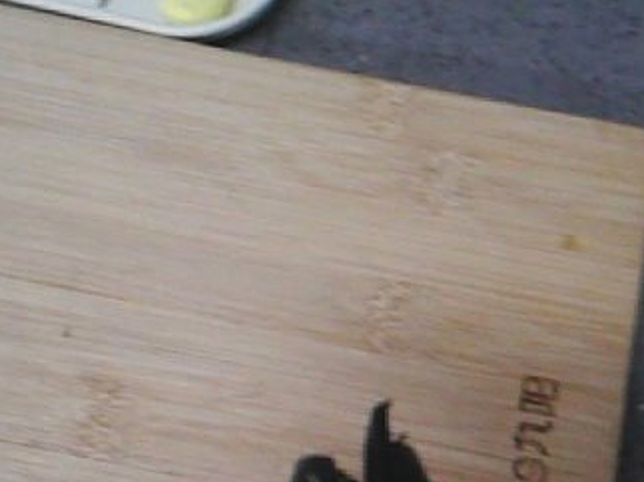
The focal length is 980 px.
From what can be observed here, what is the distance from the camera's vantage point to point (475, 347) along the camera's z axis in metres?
0.276

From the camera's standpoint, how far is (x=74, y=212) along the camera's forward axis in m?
0.290

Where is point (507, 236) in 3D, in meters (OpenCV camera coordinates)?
(0.054, -0.001, 0.287)

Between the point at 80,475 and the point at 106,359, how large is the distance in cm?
3.2

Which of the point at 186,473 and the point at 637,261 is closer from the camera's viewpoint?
the point at 186,473

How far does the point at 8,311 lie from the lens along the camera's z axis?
11.01 inches

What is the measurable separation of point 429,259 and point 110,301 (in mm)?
92

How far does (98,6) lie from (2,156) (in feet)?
0.207

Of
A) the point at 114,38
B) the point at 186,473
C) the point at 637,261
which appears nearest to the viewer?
the point at 186,473

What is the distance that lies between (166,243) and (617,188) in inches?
5.29

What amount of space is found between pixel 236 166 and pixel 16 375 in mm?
86

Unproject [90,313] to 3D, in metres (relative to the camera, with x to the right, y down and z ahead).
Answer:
(-0.066, 0.021, 0.280)

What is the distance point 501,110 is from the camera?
300mm

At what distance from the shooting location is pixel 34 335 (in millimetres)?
277

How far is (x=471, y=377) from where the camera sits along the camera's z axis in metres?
0.274

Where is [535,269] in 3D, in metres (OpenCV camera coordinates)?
(0.062, 0.008, 0.284)

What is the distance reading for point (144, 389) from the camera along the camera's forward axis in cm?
27.2

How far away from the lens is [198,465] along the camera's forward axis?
266 millimetres

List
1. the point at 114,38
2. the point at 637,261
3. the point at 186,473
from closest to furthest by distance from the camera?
1. the point at 186,473
2. the point at 637,261
3. the point at 114,38

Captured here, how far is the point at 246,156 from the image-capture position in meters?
0.295

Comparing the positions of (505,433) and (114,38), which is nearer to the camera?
(505,433)

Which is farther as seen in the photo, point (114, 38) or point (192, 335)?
point (114, 38)

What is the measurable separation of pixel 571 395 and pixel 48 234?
15.6 centimetres
